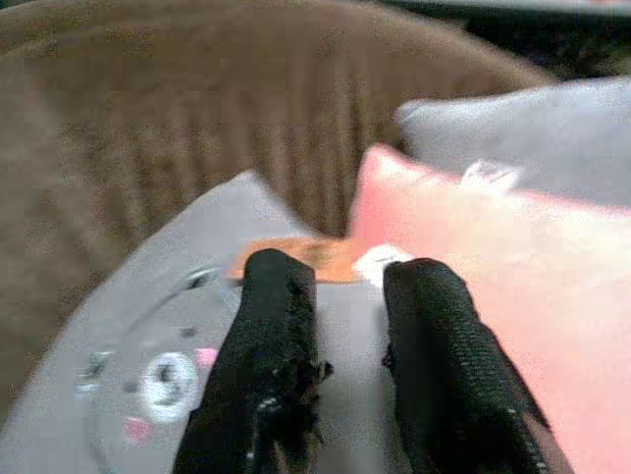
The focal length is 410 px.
- depth of the point at <310, 65>: 42cm.
- depth of the point at <47, 39>: 35cm.
- depth of the point at <525, 243>: 21cm.
